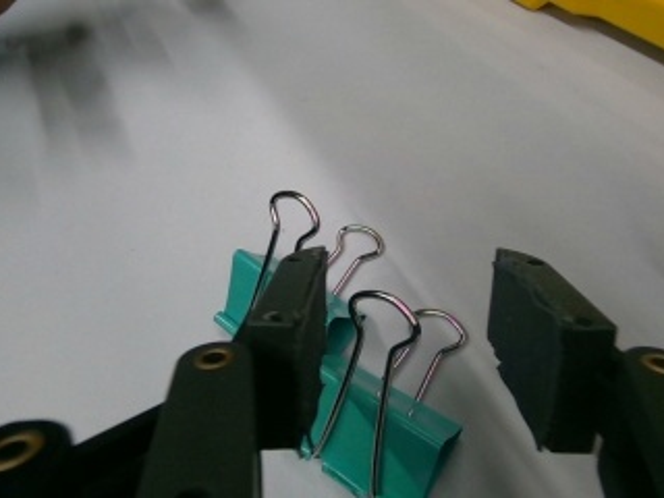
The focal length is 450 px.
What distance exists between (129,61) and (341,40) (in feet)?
0.43

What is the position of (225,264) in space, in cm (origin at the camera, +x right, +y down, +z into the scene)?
(-3.9, 0.6, 17.1)

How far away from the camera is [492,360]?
0.410ft

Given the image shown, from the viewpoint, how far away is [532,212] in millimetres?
146

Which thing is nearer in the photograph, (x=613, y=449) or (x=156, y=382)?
(x=613, y=449)

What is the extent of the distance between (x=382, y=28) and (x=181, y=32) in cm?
12.9

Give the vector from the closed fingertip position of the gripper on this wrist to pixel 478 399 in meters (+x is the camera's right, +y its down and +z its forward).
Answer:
(0.023, 0.035, 0.009)

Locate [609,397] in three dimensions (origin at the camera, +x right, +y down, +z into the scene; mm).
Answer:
(42, 22, 65)

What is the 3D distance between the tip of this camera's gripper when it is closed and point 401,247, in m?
0.04

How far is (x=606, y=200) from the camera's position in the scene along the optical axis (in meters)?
0.14

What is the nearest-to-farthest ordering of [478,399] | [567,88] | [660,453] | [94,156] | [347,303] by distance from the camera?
[660,453], [478,399], [347,303], [567,88], [94,156]

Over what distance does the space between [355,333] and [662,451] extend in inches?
3.42

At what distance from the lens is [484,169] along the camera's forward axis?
162 mm

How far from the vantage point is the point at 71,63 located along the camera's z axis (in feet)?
0.96

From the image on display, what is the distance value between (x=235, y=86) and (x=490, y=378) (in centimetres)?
18.6

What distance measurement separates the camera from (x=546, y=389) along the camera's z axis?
0.07m

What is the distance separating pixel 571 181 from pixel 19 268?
0.22 m

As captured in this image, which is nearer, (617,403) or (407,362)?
(617,403)

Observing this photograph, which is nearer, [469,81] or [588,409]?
[588,409]

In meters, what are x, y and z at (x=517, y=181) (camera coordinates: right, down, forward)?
(0.066, -0.024, 0.155)

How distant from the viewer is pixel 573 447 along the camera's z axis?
7.1cm

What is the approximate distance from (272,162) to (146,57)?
0.14m

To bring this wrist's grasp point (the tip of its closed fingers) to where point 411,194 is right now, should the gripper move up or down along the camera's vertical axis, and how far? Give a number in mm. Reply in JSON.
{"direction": "up", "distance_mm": 27}

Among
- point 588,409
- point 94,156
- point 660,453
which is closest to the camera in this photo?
point 660,453

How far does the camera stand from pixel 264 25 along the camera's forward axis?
0.842 feet

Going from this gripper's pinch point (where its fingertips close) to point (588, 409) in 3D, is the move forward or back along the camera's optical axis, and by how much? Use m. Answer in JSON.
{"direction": "back", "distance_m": 0.043}

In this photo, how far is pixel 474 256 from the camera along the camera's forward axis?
14.4cm
